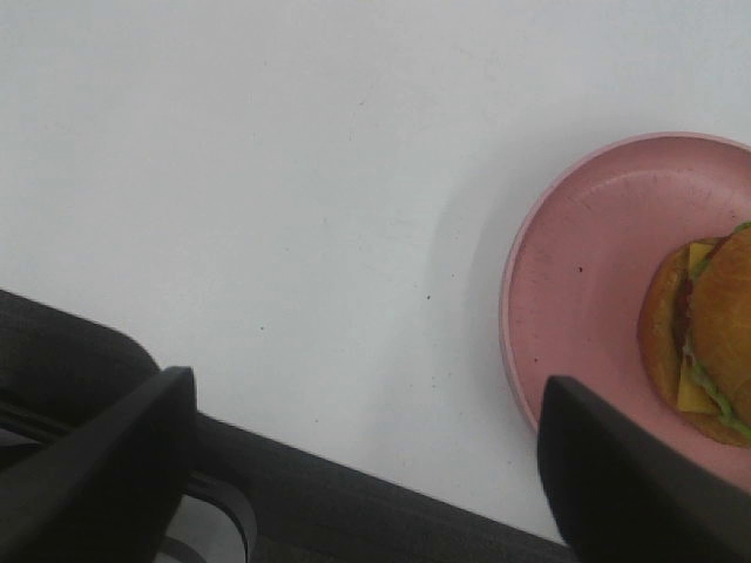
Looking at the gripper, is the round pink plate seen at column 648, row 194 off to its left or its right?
right
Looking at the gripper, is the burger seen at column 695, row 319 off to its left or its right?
right
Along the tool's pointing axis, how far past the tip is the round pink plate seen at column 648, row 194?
21.6 centimetres
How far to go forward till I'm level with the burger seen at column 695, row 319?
12.7 centimetres
